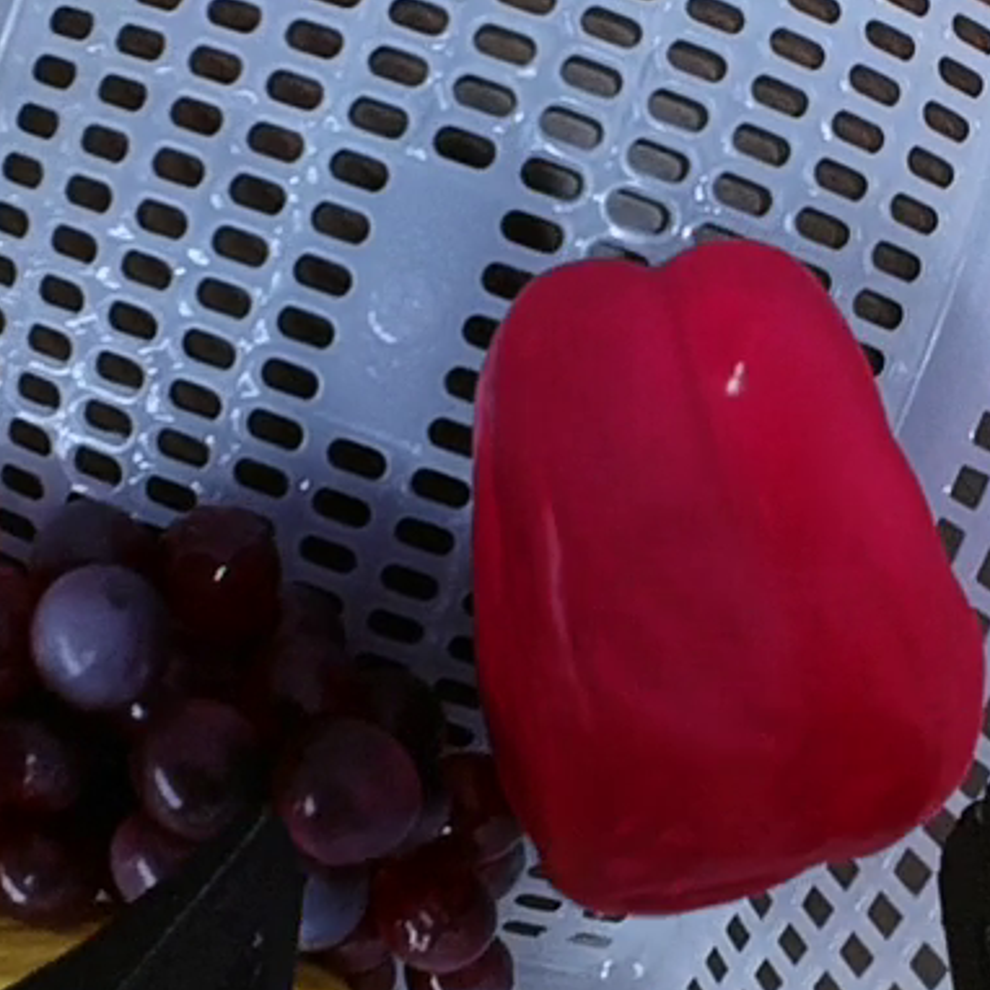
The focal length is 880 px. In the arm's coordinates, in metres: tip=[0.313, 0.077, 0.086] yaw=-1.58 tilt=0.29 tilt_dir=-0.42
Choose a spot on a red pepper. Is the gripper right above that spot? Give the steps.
Red pepper: pixel (711, 558)
Spot straight below the gripper: (616, 849)
Error right in the picture: about 0.012 m
Error up in the picture: about 0.035 m
Picture right, in the arm's axes = (cos(yaw), sin(yaw)) = (cos(-1.58), sin(-1.58)) = (-0.009, -1.000)
Picture up, in the arm's axes = (-sin(yaw), cos(yaw)) = (1.000, -0.009)
Move = error right * picture right + error up * picture up = 0.012 * (-0.009, -1.000) + 0.035 * (1.000, -0.009) = (0.035, -0.012) m
Goal = tip + move = (0.313, 0.077) + (0.035, -0.012) = (0.348, 0.065) m
Length of the move = sqrt(0.035^2 + (-0.012)^2) = 0.037 m
Lined up (within 0.02 m)? 0.037 >= 0.02, so no
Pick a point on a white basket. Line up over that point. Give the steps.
White basket: pixel (545, 40)
Spot straight below the gripper: (616, 849)
Error right in the picture: about -0.003 m
Error up in the picture: about 0.107 m
Picture right, in the arm's axes = (cos(yaw), sin(yaw)) = (cos(-1.58), sin(-1.58)) = (-0.009, -1.000)
Picture up, in the arm's axes = (-sin(yaw), cos(yaw)) = (1.000, -0.009)
Move = error right * picture right + error up * picture up = -0.003 * (-0.009, -1.000) + 0.107 * (1.000, -0.009) = (0.107, 0.002) m
Goal = tip + move = (0.313, 0.077) + (0.107, 0.002) = (0.420, 0.079) m
Length of the move = sqrt(0.107^2 + 0.002^2) = 0.107 m
Already lined up (within 0.02 m)? 0.107 >= 0.02, so no
